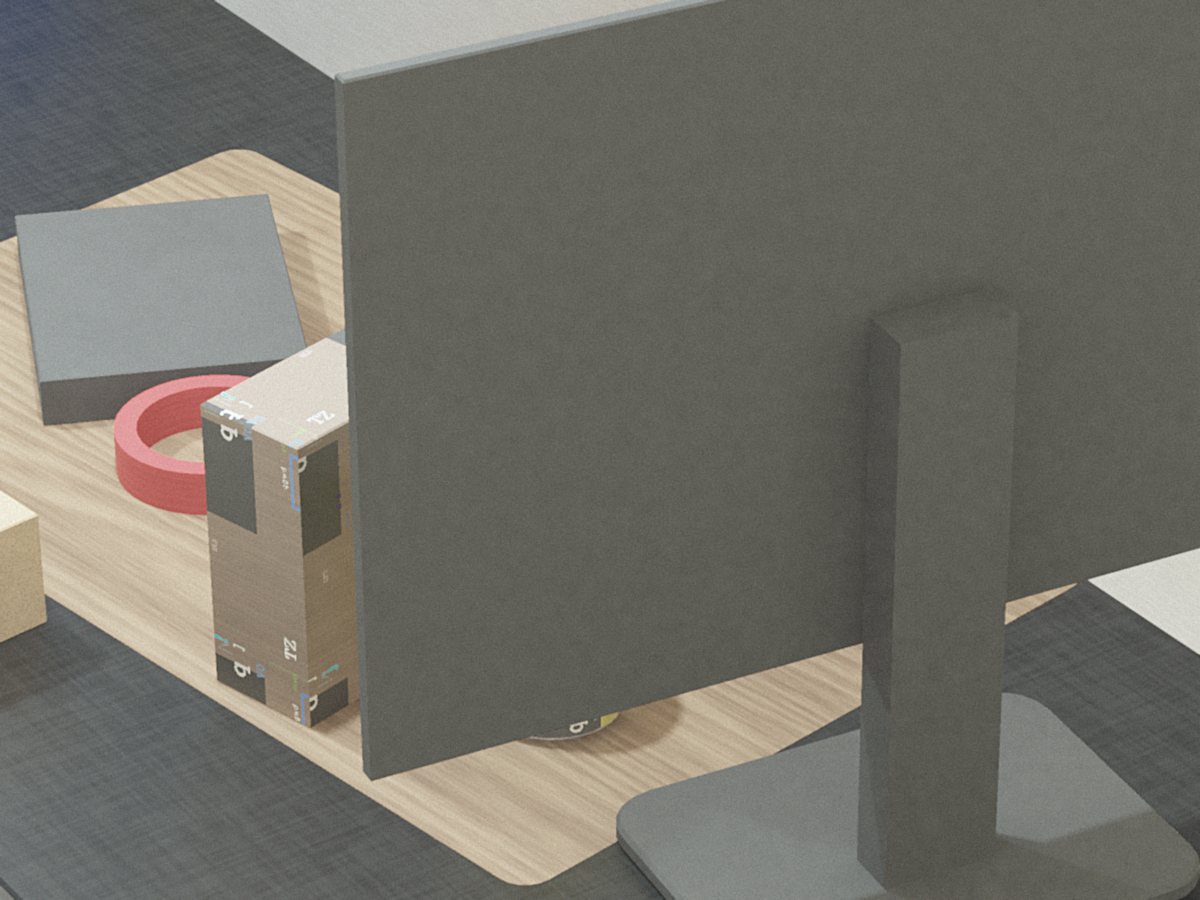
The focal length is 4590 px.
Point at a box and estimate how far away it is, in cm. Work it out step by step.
Position in the image: (152, 299)
Endpoints: (28, 322), (290, 284)
Apparent size = √((290 - 28)² + (322 - 284)²) = 265 px
True size ≈ 14.0 cm
Depth = focal length × true size / apparent size = 4590 × 14.0 / 265 = 242.5 cm
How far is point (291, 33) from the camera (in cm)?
434.1
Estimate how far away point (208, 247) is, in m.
2.46
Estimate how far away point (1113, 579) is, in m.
3.50
